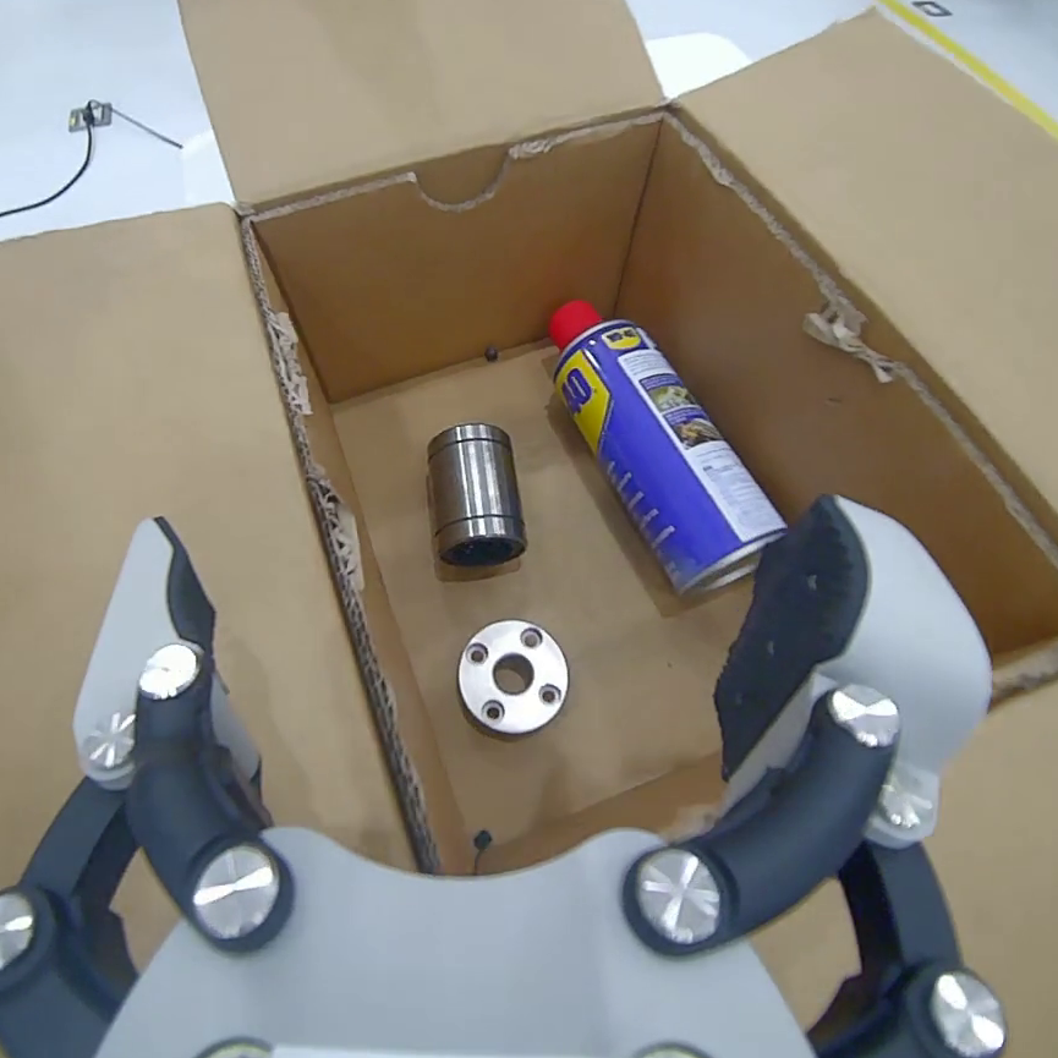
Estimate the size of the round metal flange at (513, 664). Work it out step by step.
Actual span ≈ 5.9 cm
Edges: (513, 620), (513, 735)
Span in pixels = 735 - 620 = 115 px
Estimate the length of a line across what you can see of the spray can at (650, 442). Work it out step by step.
Actual span ≈ 6.1 cm
Edges: (606, 472), (701, 408)
Span in pixels = √((701 - 606)² + (472 - 408)²) = 115 px
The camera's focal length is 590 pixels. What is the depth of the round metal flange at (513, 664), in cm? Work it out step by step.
Distance from the camera = focal length × actual span / span in pixels = 590 × 5.9 / 115 = 30.3 cm
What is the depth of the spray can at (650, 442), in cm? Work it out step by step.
Distance from the camera = focal length × actual span / span in pixels = 590 × 6.1 / 115 = 31.3 cm
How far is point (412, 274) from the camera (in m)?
0.331
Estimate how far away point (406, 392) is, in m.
0.405
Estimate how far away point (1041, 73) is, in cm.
185.7
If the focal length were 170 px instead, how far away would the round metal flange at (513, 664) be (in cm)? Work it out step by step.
Distance from the camera = focal length × actual span / span in pixels = 170 × 5.9 / 115 = 8.7 cm
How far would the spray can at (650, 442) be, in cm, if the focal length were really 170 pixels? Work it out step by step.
Distance from the camera = focal length × actual span / span in pixels = 170 × 6.1 / 115 = 9.0 cm
